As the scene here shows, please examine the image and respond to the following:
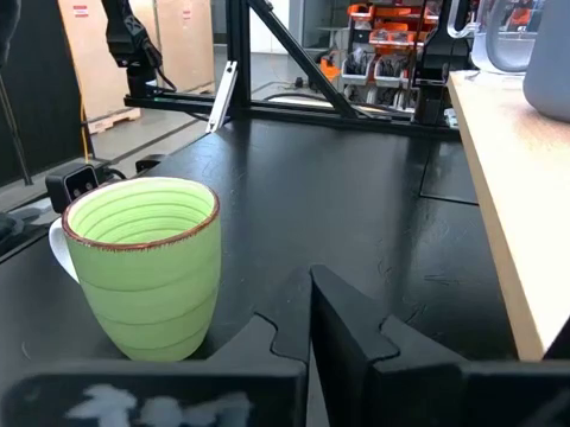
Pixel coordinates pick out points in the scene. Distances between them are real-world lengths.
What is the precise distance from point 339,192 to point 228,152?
233 millimetres

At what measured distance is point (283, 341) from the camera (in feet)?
0.209

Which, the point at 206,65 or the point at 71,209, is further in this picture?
the point at 206,65

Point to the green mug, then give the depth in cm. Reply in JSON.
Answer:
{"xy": [145, 267], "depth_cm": 20.7}

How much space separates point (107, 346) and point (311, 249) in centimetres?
20.9

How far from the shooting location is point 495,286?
35.2cm

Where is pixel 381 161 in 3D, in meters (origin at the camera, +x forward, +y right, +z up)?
(0.619, 0.153, 0.082)

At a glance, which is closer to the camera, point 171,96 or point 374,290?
point 374,290

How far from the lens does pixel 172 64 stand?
3.348m

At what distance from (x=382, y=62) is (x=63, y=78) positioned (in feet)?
6.374

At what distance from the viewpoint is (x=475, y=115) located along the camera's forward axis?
286 mm

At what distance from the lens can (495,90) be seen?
1.178 ft

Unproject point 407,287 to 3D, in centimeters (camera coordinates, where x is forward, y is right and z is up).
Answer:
(34.8, 10.9, -6.6)

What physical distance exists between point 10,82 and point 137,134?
1.004 m

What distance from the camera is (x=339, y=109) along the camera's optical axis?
0.790 metres

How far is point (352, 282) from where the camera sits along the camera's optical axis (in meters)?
0.355

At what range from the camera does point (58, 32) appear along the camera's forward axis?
2297 millimetres

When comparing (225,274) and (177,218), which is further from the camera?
(225,274)
